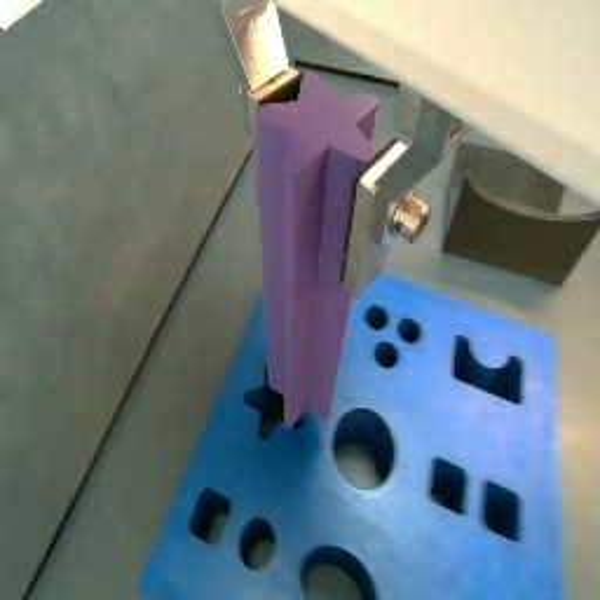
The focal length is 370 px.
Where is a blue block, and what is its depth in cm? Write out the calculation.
Pixel: (453, 404)
Edge pixels: (202, 437), (556, 437)
Span in the image = 556 - 202 = 354 px
Physical span: about 24.4 cm
Depth = focal length * physical span / span in the image = 370 * 24.4 / 354 = 25.5 cm
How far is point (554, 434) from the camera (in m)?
0.251
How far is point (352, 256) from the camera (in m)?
0.129
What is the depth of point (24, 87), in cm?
29.3
